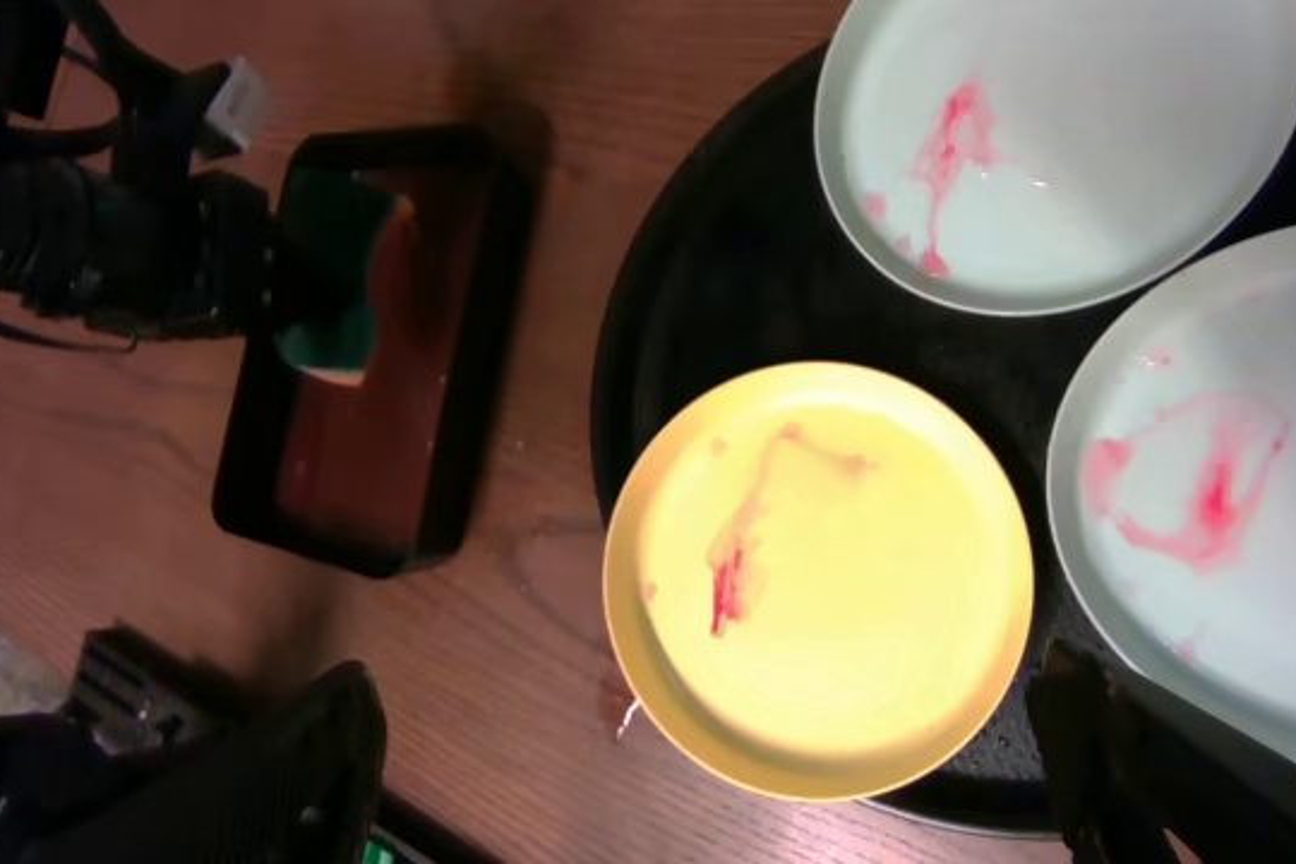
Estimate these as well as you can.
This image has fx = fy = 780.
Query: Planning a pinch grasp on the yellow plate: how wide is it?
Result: 18.8 cm
